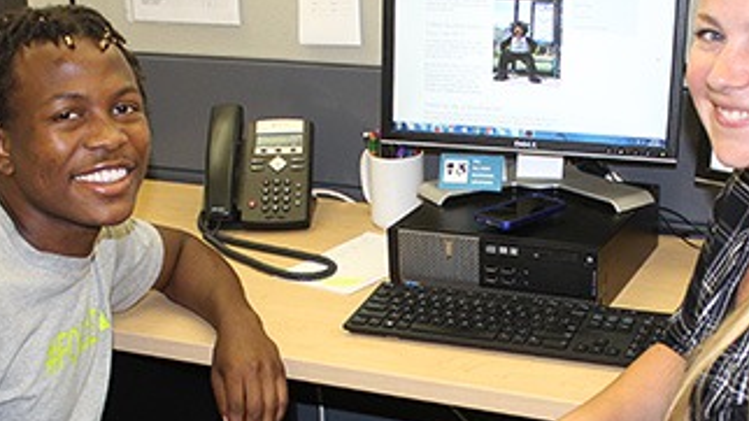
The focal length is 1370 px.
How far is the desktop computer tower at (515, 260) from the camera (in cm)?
180.8
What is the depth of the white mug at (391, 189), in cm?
205.3
